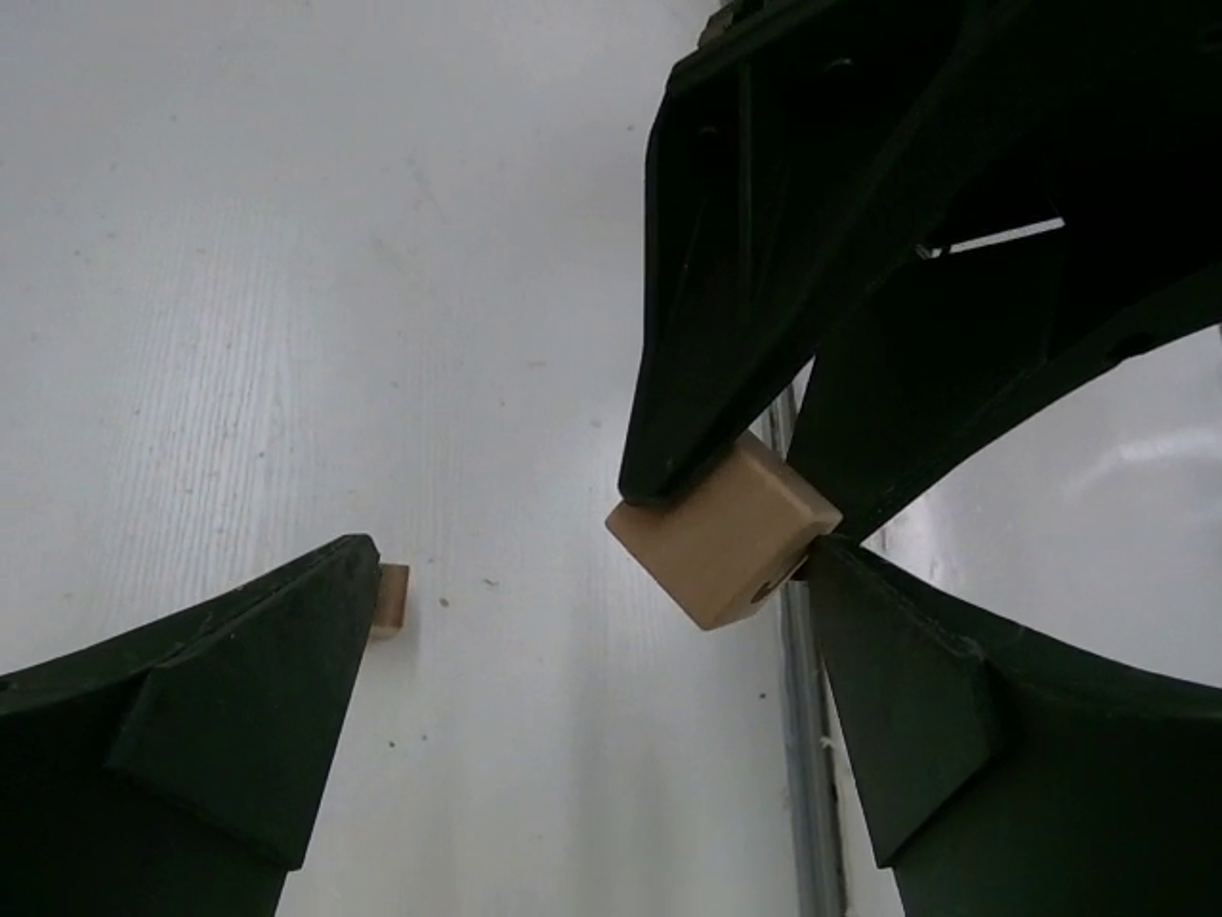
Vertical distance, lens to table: 42.4 centimeters.
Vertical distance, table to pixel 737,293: 32.3 centimeters.
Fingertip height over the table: 28.2 centimeters.
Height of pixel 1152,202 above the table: 34.9 centimeters.
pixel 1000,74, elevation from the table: 36.6 centimeters.
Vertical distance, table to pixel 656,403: 30.8 centimeters.
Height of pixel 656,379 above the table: 30.7 centimeters.
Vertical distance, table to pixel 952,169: 35.5 centimeters.
